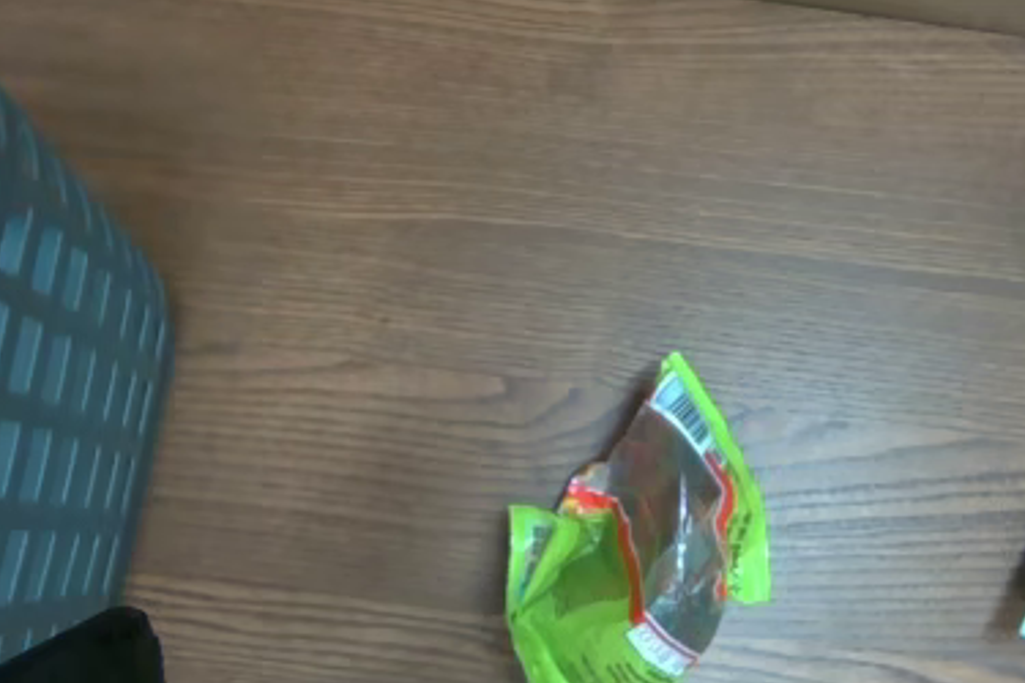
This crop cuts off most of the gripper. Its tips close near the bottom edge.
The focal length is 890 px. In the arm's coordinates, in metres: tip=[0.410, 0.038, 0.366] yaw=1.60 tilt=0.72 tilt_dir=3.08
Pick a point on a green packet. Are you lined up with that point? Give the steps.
Green packet: at (632, 561)
Going straight down, the gripper lands at: (559, 603)
Offset right in the image ≈ 0.034 m
Offset up in the image ≈ 0.019 m
Image right, in the arm's axes = (cos(yaw), sin(yaw)) = (cos(1.60), sin(1.60)) = (-0.029, 1.000)
Image up, in the arm's axes = (-sin(yaw), cos(yaw)) = (-1.000, -0.029)
Move = offset right × image right + offset up × image up = 0.034 × (-0.029, 1.000) + 0.019 × (-1.000, -0.029) = (-0.020, 0.033) m
New position = tip + move = (0.410, 0.038) + (-0.020, 0.033) = (0.390, 0.071) m
Distance to move = √((-0.020)² + 0.033²) = 0.039 m
Lined up (within 0.02 m)? 0.039 ≥ 0.02, so no
